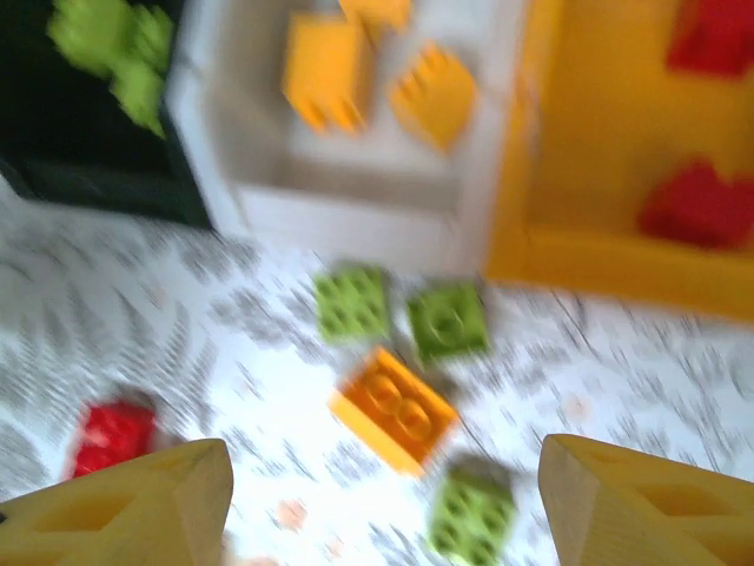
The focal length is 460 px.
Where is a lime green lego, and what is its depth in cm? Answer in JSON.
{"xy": [475, 509], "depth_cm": 19.2}
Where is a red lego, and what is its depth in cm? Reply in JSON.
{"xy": [692, 209], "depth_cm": 17.1}
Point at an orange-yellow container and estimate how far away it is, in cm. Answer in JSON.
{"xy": [606, 123], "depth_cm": 20.9}
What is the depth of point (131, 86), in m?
0.23
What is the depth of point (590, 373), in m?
0.21
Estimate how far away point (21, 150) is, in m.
0.23
